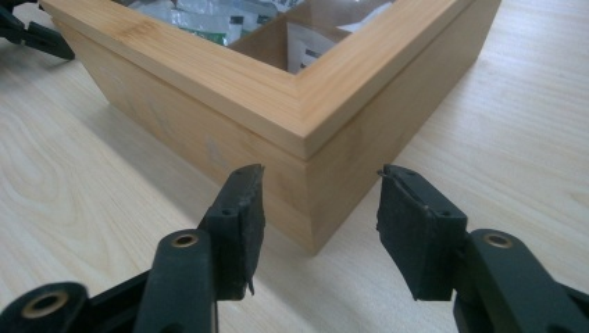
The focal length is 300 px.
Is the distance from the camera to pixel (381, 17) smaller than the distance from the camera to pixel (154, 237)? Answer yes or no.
yes
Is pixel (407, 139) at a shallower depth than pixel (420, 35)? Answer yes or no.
no
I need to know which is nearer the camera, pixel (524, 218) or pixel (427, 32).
pixel (427, 32)
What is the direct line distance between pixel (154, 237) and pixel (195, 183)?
4.1 centimetres
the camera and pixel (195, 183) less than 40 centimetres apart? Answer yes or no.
yes
